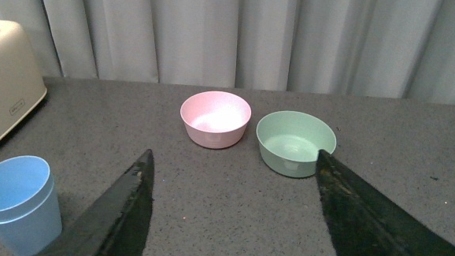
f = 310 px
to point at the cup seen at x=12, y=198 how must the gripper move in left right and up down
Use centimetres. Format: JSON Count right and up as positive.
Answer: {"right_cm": -23.2, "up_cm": -22.5}
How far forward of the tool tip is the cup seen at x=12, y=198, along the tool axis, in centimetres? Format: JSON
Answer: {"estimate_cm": 17.4}
